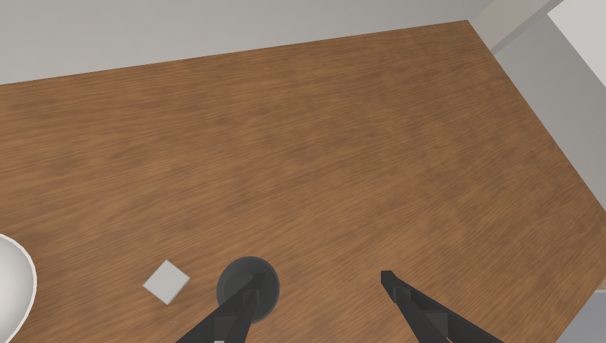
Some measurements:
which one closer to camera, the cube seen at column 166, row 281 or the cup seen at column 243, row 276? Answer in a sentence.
The nearer to the camera, of the cube seen at column 166, row 281 and the cup seen at column 243, row 276, is the cube.
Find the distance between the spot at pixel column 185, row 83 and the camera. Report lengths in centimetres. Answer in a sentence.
The range from the camera to the spot at pixel column 185, row 83 is 53.7 centimetres.
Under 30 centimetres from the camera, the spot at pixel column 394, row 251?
Nope
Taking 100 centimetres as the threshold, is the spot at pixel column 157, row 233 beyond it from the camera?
Nope
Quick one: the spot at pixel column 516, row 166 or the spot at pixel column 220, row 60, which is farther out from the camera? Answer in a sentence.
Of the spot at pixel column 220, row 60 and the spot at pixel column 516, row 166, the one with the larger depth is the spot at pixel column 516, row 166.
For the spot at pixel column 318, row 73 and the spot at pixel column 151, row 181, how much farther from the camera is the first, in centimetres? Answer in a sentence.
Along the optical axis, the spot at pixel column 318, row 73 is offset behind the spot at pixel column 151, row 181 by 20.3 centimetres.
